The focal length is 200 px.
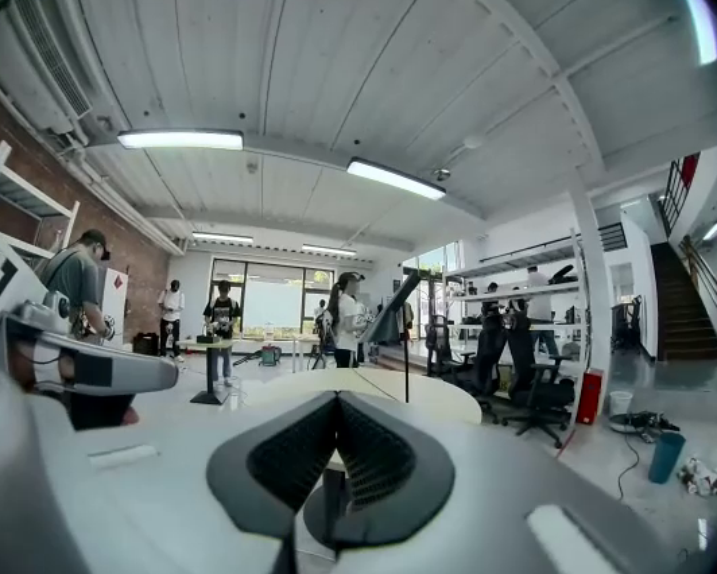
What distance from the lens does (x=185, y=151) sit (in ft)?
4.657

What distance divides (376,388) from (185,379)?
2860 millimetres

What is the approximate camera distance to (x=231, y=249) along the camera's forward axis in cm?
389.6

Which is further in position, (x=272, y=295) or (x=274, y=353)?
(x=272, y=295)

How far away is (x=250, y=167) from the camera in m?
1.834

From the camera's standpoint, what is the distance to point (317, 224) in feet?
10.759

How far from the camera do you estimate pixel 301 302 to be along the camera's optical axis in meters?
4.348

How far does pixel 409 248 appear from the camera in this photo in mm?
4001

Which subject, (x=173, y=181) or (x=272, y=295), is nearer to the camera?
(x=173, y=181)

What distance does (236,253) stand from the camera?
3945 millimetres

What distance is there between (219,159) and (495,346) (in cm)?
327.5

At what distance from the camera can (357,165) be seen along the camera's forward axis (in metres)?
1.544

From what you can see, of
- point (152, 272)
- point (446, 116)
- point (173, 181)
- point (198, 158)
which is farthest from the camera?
point (152, 272)

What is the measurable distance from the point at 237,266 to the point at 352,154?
11.404 feet

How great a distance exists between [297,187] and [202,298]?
3294 mm

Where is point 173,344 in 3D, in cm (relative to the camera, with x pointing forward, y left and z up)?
(270.6, 329.6, -101.6)

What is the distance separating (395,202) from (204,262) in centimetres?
405.2

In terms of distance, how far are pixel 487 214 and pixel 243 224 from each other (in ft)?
12.018

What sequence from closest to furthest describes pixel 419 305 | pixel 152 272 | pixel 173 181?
pixel 173 181 < pixel 152 272 < pixel 419 305

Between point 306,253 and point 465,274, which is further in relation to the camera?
point 306,253

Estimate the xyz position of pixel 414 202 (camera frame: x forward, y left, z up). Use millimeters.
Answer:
(2631, -767, 1139)

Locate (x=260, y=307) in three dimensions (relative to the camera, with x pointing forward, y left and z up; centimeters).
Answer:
(409.6, 212.3, -45.1)

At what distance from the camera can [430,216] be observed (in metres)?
2.963
